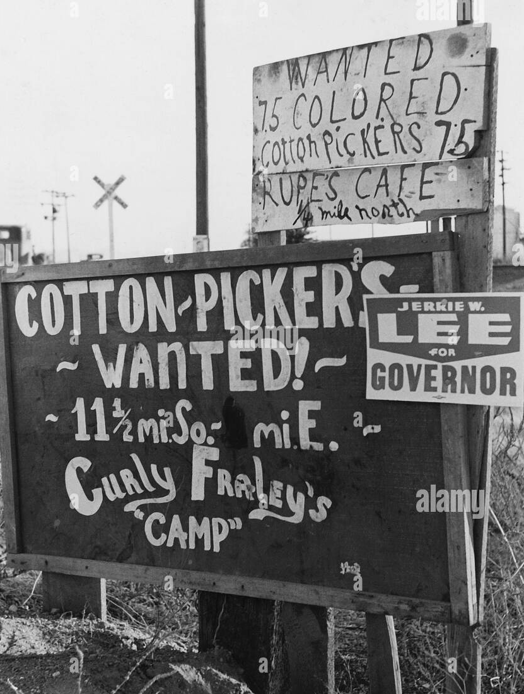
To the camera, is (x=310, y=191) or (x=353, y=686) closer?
(x=310, y=191)

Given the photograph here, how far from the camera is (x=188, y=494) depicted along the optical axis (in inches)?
106

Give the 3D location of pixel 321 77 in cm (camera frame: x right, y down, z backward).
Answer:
(19, -87, -258)

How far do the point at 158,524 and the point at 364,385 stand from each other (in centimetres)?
91

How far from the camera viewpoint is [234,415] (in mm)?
2609

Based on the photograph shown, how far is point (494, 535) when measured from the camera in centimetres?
350

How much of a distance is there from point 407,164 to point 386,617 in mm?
1441

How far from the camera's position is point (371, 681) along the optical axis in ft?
8.42

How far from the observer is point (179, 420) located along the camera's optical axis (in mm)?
2702

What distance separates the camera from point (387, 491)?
237 cm

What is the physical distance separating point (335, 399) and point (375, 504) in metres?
0.34

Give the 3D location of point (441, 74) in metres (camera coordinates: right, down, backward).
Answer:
(0.53, -0.81, -2.36)

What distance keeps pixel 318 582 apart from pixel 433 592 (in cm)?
37

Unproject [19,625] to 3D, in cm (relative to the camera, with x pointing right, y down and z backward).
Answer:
(-93, 107, -299)

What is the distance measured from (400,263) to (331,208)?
1.21 ft

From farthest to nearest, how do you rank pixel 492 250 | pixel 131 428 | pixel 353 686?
pixel 353 686 > pixel 131 428 > pixel 492 250

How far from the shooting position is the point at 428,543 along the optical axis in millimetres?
2310

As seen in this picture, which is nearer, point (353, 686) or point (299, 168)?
point (299, 168)

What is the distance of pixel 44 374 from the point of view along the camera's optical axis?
2.97 meters

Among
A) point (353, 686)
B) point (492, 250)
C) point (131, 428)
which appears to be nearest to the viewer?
point (492, 250)

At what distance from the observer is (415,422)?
234 cm

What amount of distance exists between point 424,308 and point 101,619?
5.95ft
